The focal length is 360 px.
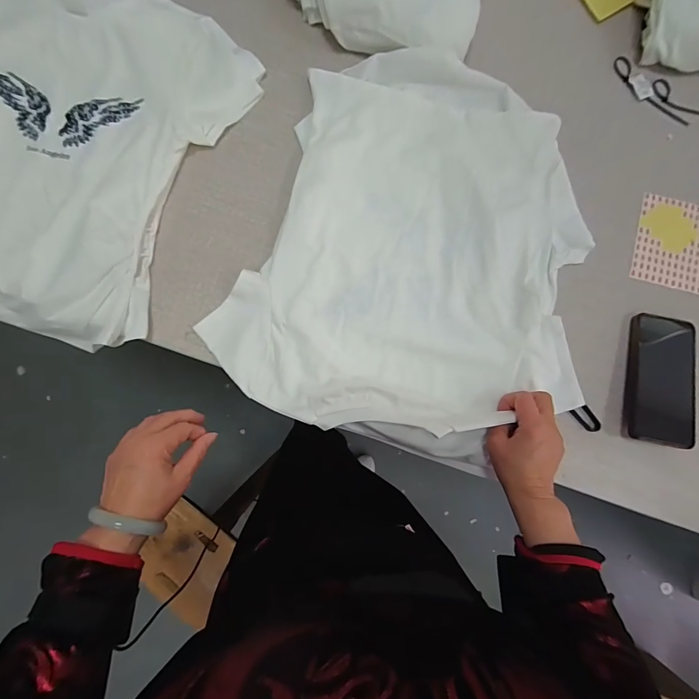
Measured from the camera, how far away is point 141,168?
47.4 cm

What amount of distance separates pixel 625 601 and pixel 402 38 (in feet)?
5.73

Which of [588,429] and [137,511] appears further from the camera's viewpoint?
[588,429]

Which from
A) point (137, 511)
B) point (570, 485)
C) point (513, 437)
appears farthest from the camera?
point (570, 485)

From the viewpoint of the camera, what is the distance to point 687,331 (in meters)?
0.47

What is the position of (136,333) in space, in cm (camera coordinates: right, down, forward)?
(-26.3, -1.8, 44.7)

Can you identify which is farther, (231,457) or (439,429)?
(231,457)

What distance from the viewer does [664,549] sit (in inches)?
46.87

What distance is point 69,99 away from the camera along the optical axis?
1.670 feet

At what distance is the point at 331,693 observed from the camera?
16.7 centimetres

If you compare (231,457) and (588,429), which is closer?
(588,429)

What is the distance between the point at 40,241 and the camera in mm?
459

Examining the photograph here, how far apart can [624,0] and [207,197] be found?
0.67 m

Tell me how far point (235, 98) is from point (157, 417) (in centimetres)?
43.2

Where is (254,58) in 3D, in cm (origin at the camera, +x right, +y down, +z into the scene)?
(-12.9, -39.1, 51.6)

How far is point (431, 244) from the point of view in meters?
0.49

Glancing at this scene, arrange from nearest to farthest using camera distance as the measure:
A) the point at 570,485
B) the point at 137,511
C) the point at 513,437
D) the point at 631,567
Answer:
the point at 137,511 → the point at 513,437 → the point at 570,485 → the point at 631,567

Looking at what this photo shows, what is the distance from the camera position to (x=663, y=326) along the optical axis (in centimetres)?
48.6

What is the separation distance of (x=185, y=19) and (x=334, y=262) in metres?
0.40

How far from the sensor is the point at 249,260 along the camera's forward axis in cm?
48.2

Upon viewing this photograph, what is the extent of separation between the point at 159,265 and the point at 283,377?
21.8 centimetres

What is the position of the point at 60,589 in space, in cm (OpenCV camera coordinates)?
(-23.1, 19.3, 27.8)

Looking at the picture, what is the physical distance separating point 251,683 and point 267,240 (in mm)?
442
